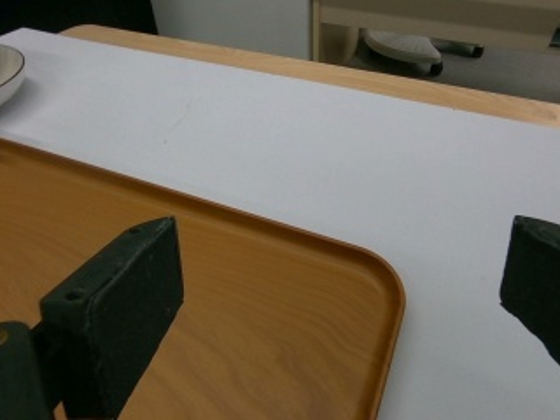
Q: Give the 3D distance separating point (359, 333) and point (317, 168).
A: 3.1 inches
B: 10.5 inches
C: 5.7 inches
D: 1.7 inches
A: C: 5.7 inches
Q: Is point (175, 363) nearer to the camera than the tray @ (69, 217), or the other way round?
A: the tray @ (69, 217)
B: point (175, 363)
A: B: point (175, 363)
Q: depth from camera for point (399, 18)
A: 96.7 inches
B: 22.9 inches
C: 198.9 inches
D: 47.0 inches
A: D: 47.0 inches
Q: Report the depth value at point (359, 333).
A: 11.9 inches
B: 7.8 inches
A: B: 7.8 inches
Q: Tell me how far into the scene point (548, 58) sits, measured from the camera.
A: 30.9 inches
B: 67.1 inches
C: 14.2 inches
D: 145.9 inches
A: B: 67.1 inches
